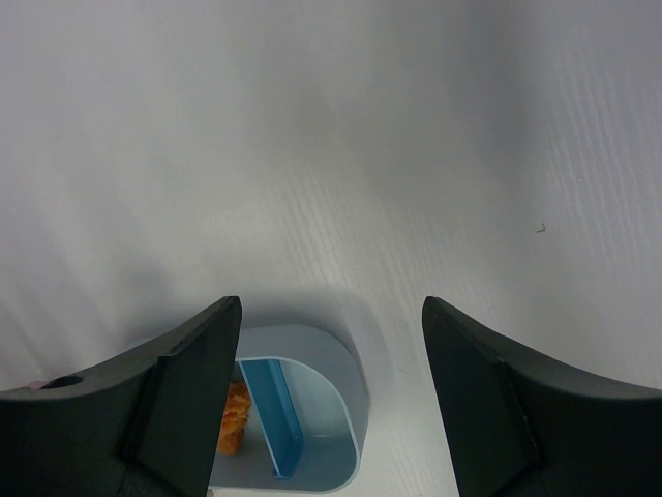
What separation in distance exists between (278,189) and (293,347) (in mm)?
88

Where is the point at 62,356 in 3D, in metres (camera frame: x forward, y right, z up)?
(0.327, -0.222, -0.085)

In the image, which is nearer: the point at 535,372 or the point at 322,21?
the point at 535,372

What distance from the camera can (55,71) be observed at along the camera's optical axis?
0.236 m

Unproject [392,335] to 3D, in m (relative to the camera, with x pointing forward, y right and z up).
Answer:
(0.242, 0.034, -0.049)

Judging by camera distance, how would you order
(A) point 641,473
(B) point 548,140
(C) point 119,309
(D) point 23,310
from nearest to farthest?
(A) point 641,473 → (B) point 548,140 → (C) point 119,309 → (D) point 23,310

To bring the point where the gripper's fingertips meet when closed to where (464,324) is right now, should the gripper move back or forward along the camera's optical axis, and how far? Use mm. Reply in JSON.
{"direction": "back", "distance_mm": 38}

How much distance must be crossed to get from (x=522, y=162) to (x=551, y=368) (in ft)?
0.442

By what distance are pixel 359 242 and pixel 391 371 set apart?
0.085 m

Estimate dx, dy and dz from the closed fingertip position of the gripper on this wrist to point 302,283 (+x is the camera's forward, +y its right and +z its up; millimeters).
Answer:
(95, -18, 1)

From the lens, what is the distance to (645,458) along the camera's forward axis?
0.048 meters

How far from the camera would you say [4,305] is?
322 mm

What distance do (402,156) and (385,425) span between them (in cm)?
17.4

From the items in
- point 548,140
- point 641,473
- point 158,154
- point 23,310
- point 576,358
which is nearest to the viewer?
point 641,473

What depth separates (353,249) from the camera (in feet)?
0.749

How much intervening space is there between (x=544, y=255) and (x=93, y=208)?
27.4cm

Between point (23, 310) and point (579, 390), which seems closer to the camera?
point (579, 390)

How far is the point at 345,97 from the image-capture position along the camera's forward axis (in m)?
0.200

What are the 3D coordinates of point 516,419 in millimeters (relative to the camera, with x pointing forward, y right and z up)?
(75, 34, -31)

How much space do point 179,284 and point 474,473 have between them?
222 mm

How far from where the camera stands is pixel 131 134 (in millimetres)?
238

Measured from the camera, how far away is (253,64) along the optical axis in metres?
0.206

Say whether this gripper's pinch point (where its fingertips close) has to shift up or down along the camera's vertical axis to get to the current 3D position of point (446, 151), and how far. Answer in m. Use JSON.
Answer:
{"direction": "up", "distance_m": 0.069}

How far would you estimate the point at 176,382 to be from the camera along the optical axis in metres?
0.089

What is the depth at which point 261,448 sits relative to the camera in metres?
0.290

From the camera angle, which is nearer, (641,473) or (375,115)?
(641,473)

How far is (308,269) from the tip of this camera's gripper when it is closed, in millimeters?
92
